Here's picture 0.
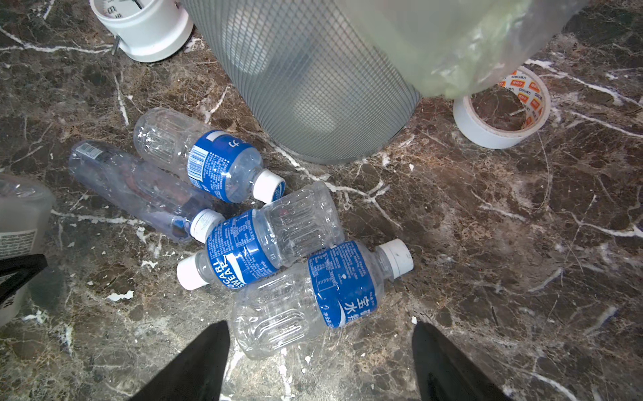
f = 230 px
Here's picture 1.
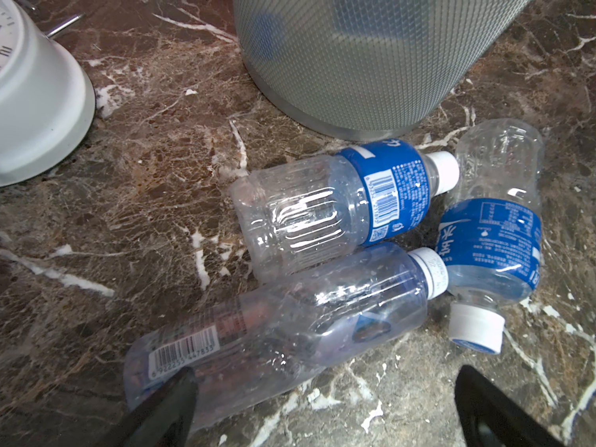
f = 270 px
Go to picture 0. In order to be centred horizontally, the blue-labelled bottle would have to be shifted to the right.
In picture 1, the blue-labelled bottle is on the right.
